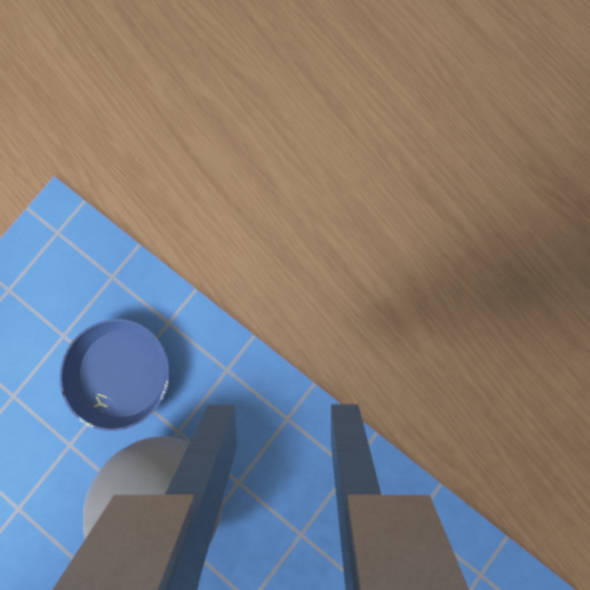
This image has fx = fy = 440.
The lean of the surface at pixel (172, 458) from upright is 27°.
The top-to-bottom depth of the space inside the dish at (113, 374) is 1 centimeter.
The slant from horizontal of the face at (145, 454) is 61°.
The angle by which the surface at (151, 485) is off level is 37°.
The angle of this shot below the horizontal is 83°.
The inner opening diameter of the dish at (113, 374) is 6 centimeters.
